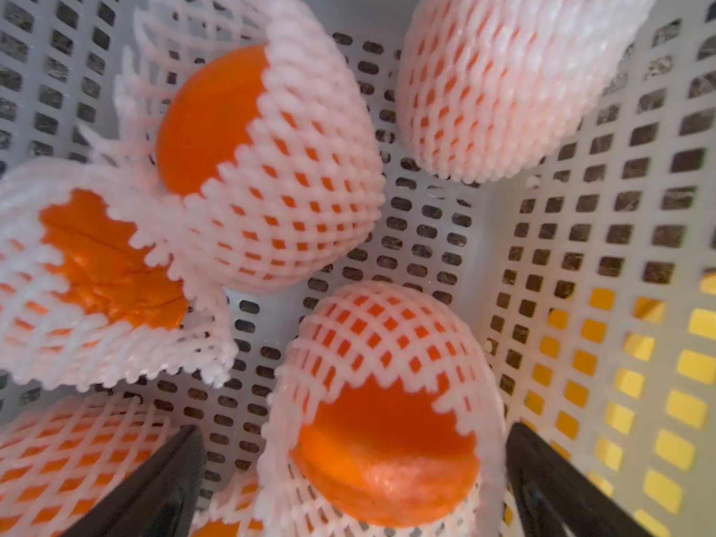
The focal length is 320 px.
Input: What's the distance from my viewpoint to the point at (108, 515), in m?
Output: roughly 0.064 m
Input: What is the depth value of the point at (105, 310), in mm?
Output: roughly 88 mm
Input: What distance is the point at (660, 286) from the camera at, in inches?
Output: roughly 3.6 in
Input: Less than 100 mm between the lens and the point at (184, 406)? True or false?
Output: false
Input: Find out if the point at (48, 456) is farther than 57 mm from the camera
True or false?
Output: true
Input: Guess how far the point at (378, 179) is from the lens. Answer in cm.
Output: roughly 10.9 cm
